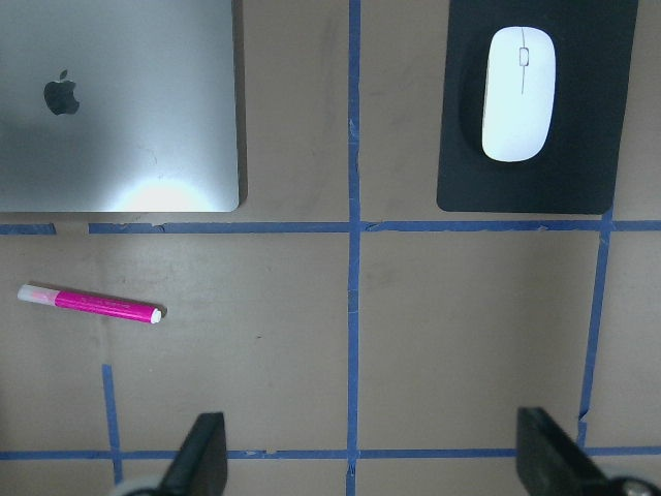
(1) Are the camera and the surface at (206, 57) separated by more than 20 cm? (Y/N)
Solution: Y
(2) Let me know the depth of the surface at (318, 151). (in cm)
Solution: around 43.7 cm
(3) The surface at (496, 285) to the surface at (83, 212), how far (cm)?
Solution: around 39.7 cm
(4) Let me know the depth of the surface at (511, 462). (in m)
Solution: around 0.503 m
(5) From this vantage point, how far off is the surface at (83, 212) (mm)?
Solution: around 448 mm
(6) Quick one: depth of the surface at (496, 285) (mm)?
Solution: around 464 mm
